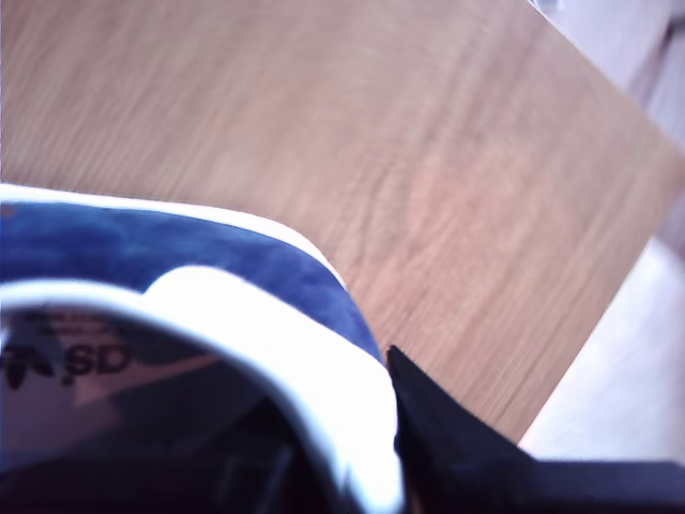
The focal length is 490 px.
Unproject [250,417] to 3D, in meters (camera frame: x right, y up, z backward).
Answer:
(-0.019, -0.031, -0.093)

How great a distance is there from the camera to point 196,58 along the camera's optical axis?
143mm

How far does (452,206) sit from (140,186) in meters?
0.10

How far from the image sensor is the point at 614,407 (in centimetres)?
22.3

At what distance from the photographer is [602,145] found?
7.36 inches

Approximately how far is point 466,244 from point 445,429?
4.07 inches

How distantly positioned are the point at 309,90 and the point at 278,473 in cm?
11.5

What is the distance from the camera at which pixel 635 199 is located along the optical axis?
0.20 meters

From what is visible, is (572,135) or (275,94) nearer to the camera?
(275,94)

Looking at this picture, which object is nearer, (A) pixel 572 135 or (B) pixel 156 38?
(B) pixel 156 38

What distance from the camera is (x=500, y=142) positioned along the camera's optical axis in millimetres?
175

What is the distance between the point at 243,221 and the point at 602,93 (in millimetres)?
140

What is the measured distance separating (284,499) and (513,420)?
150 millimetres

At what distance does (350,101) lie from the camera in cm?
15.7

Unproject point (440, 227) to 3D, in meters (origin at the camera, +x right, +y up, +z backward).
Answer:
(0.033, 0.011, -0.176)

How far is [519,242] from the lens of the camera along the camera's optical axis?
0.613ft

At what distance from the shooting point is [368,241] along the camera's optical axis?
17.0 cm

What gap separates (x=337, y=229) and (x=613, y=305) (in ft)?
0.42

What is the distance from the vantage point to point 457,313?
0.19 m

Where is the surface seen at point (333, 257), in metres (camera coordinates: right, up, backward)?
(-0.005, 0.000, -0.168)

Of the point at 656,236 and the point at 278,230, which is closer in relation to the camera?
the point at 278,230
